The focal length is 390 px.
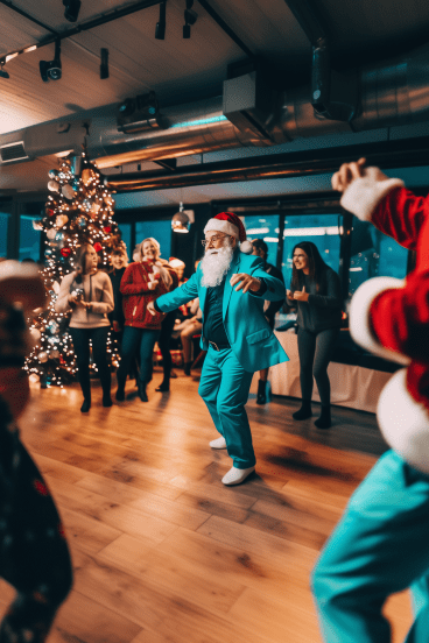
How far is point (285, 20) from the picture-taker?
2783 mm

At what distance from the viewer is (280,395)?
435 cm

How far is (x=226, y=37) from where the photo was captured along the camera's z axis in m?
3.01

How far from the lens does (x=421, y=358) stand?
2.16ft

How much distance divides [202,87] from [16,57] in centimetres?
170

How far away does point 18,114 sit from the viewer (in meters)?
4.73

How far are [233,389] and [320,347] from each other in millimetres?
1408

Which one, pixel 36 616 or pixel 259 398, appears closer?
pixel 36 616

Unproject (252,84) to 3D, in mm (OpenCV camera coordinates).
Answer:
(290, -1820, 3013)

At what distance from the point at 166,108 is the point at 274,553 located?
3.62 metres

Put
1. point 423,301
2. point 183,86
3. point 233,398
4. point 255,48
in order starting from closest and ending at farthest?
1. point 423,301
2. point 233,398
3. point 255,48
4. point 183,86

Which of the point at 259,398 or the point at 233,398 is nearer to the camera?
the point at 233,398

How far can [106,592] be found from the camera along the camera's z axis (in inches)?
56.5

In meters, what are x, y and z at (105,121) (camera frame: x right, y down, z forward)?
(-1.13, -2.06, 4.03)

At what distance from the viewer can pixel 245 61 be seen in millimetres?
3238

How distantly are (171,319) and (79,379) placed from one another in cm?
127

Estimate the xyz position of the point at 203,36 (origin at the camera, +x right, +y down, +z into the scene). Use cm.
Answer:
(-9, -220, 303)

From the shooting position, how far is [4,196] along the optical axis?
337 inches

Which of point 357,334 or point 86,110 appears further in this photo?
point 86,110

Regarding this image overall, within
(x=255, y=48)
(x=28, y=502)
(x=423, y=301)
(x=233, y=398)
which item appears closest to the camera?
(x=423, y=301)

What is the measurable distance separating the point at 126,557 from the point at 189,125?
3332 millimetres

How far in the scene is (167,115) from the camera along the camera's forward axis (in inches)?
142

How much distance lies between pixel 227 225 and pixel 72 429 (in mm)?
1967
